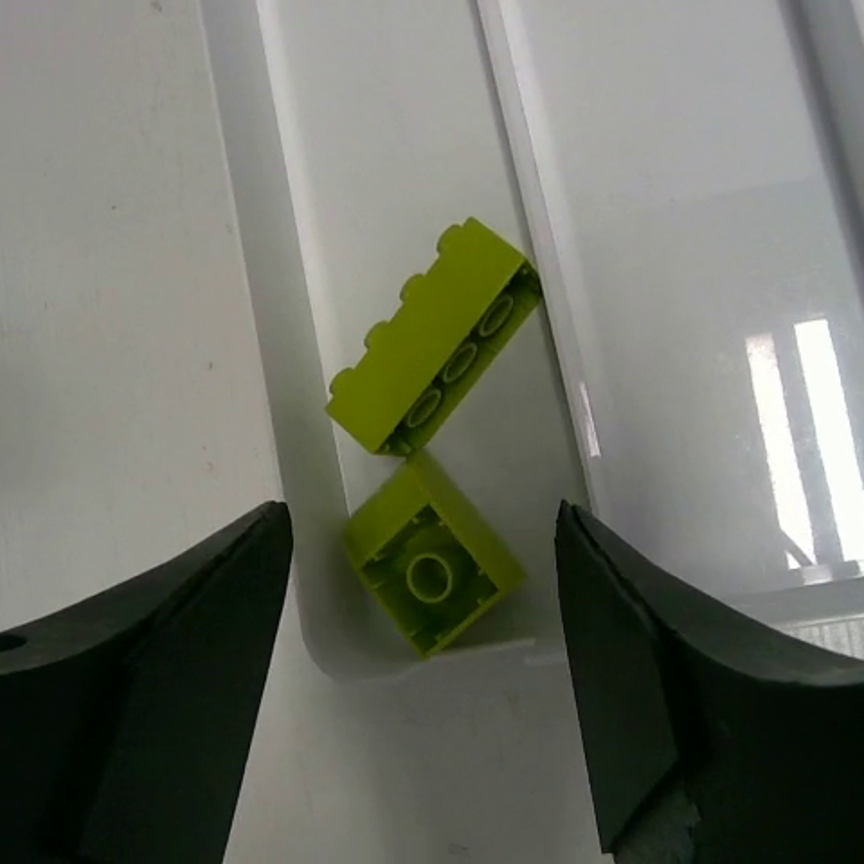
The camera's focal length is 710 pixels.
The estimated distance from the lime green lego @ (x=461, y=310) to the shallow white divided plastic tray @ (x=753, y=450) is 84 mm.
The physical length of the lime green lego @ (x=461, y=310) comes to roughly 62 mm.
